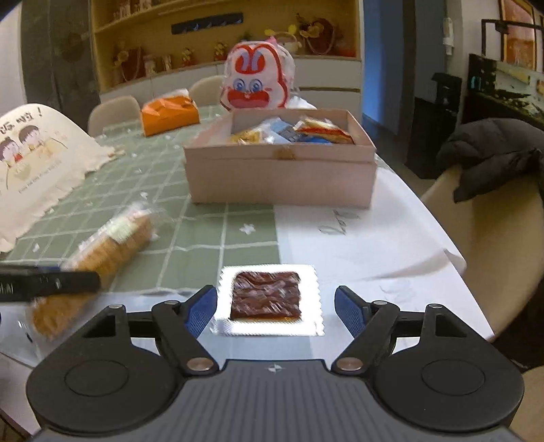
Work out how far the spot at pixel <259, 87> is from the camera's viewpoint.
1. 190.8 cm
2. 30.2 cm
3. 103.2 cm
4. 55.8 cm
4
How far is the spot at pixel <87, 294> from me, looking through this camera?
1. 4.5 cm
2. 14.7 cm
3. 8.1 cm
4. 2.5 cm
2
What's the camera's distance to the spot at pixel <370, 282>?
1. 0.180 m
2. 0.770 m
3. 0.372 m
1
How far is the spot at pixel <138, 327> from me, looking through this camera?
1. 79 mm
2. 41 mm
1
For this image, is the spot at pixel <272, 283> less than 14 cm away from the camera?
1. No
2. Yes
1
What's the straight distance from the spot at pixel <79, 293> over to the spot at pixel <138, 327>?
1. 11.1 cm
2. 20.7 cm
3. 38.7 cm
1
